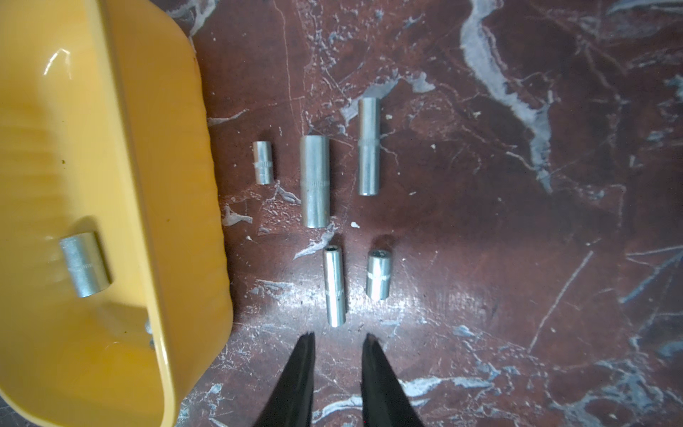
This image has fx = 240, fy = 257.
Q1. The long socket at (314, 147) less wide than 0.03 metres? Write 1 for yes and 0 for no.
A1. 1

